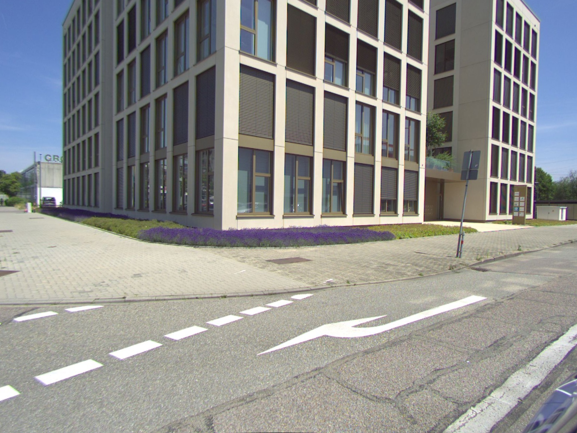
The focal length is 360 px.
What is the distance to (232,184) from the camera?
15.6m

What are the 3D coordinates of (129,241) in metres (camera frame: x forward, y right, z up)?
(12.64, -5.67, -0.86)

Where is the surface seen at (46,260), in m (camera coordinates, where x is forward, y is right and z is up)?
(8.87, -6.10, -1.07)

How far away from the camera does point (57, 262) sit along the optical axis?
8.70 meters

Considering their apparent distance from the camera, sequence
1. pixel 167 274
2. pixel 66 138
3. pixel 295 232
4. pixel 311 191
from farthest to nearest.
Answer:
pixel 66 138
pixel 311 191
pixel 295 232
pixel 167 274

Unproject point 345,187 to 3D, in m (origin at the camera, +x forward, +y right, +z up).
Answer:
(20.75, 3.29, 1.59)

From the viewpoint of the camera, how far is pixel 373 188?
2250 cm

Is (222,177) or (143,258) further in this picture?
(222,177)

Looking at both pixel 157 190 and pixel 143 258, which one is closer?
pixel 143 258

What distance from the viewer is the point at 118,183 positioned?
27.4 m

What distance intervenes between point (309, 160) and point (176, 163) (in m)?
7.33

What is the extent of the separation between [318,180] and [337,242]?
570 cm

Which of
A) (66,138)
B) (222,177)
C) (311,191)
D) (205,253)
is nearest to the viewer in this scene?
(205,253)

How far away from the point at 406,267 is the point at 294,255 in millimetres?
3218

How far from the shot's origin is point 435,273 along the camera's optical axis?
31.2 ft

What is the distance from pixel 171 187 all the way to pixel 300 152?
729cm

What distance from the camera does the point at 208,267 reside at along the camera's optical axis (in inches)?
346

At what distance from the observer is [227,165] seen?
15345mm

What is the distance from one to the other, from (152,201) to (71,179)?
85.9ft

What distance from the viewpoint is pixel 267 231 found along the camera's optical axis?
46.3 ft

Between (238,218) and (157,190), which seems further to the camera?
(157,190)

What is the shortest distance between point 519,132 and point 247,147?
118ft

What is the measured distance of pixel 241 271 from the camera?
8.51 metres
